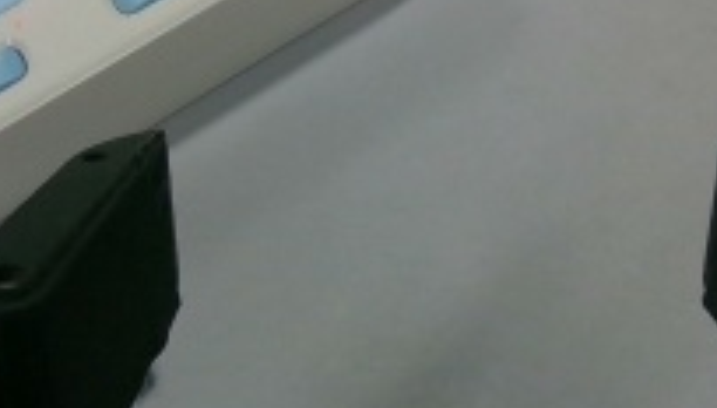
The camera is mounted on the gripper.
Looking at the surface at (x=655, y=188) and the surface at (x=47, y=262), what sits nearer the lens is the surface at (x=47, y=262).
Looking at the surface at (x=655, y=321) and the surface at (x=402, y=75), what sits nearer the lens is the surface at (x=655, y=321).
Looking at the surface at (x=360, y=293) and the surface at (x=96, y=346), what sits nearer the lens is the surface at (x=96, y=346).
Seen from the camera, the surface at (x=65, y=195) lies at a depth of 8.3 cm.
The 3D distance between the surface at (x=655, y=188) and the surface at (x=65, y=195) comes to 13.4 cm.
